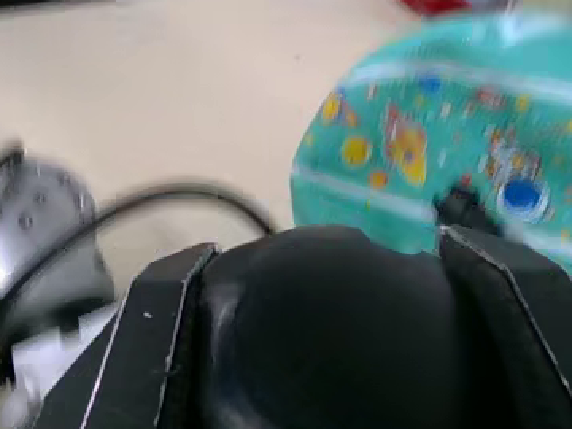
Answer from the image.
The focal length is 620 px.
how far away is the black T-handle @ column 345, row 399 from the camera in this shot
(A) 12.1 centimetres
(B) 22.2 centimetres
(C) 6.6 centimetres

C

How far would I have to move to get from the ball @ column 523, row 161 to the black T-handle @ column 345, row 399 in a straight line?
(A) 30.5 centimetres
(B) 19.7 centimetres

B

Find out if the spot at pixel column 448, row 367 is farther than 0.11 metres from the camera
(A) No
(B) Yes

A

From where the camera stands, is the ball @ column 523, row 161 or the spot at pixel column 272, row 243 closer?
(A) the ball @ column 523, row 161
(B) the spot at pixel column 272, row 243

B

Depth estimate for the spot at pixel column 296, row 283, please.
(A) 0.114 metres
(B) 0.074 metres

B

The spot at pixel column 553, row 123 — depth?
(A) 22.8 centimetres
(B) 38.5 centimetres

A

